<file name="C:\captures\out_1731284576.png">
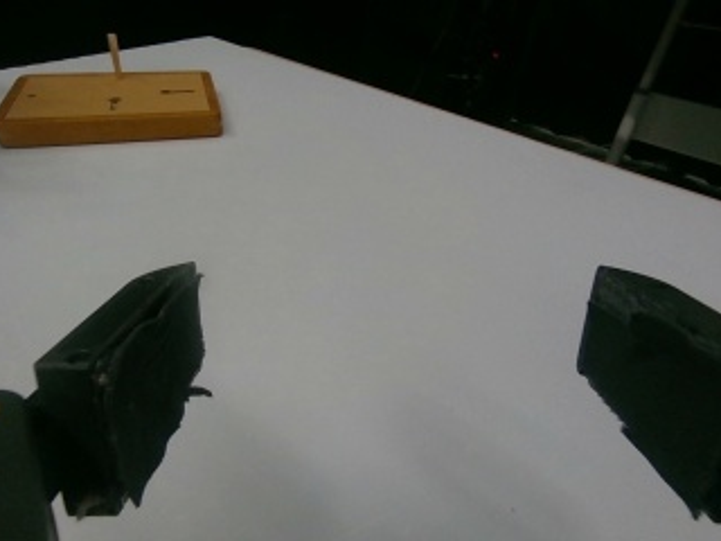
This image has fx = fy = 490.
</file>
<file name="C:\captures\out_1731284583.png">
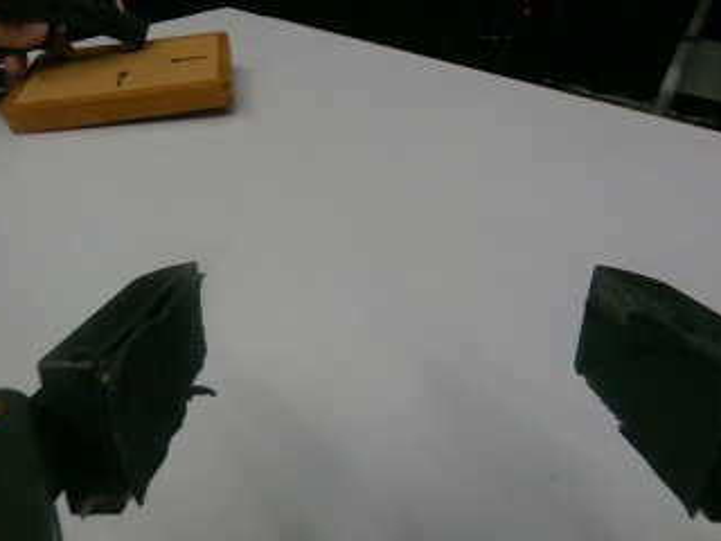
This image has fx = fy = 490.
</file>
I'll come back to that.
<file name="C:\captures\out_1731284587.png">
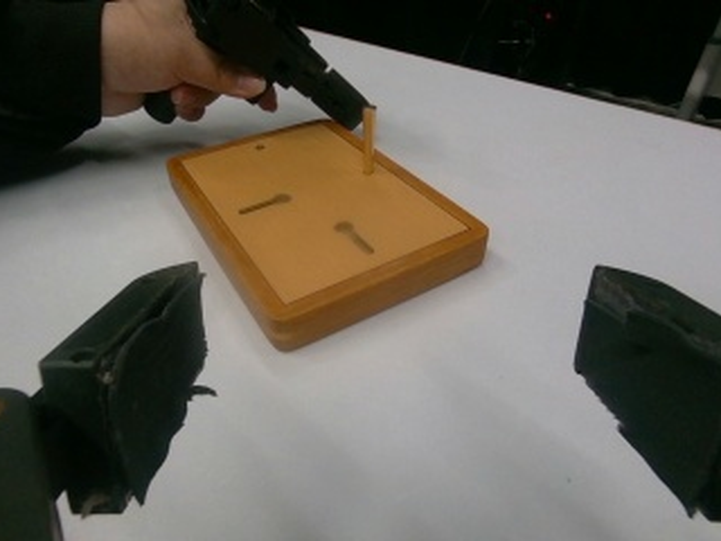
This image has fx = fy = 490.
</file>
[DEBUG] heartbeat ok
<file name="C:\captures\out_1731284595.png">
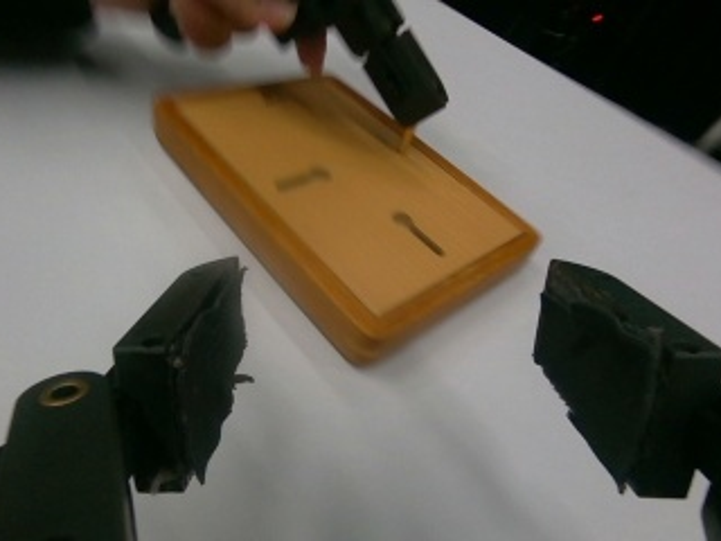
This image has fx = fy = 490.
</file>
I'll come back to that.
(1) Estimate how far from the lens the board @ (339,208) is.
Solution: 21.8 cm
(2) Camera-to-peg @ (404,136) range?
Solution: 26.2 cm
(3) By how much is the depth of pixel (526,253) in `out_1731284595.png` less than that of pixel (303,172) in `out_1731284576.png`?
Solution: 14.0 cm
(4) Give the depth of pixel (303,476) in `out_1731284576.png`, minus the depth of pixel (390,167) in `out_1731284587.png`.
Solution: -11.3 cm
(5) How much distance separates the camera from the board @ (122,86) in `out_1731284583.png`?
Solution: 37.8 cm
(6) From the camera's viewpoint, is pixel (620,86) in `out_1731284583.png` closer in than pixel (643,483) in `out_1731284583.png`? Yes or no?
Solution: no
